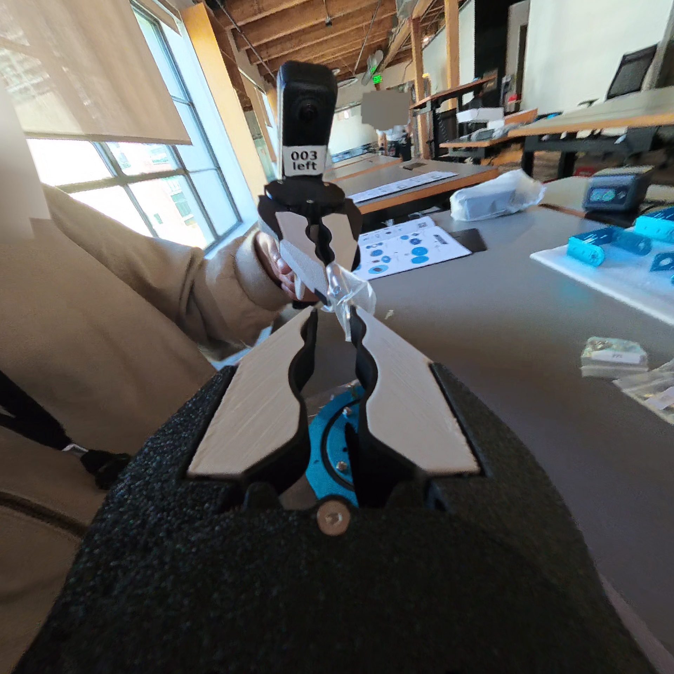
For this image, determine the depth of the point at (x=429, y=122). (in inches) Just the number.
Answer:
168.6
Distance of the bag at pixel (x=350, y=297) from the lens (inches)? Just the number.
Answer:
6.0
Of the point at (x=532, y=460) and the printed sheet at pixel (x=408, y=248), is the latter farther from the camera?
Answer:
yes
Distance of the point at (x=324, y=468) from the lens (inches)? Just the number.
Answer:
8.4
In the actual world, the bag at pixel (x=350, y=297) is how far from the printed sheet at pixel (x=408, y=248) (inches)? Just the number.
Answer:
19.8
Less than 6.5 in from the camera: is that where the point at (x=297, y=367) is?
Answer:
yes
